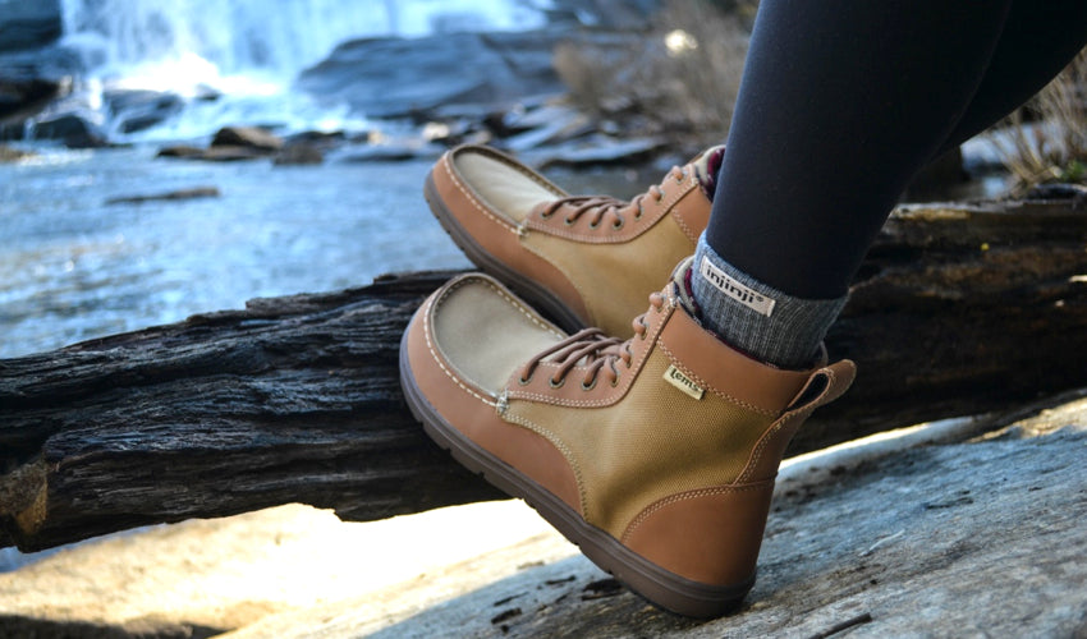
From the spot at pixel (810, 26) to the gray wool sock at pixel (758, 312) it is 17.9 cm.
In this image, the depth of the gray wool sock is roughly 88.2 cm.
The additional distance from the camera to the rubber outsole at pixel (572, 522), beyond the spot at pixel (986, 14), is 24.6 cm.
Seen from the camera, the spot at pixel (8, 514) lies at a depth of 103.4 cm.
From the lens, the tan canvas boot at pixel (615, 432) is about 98.7 cm away.
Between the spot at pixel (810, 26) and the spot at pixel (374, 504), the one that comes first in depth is the spot at pixel (810, 26).
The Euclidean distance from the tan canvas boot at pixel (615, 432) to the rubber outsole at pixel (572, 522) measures 8.3 cm.
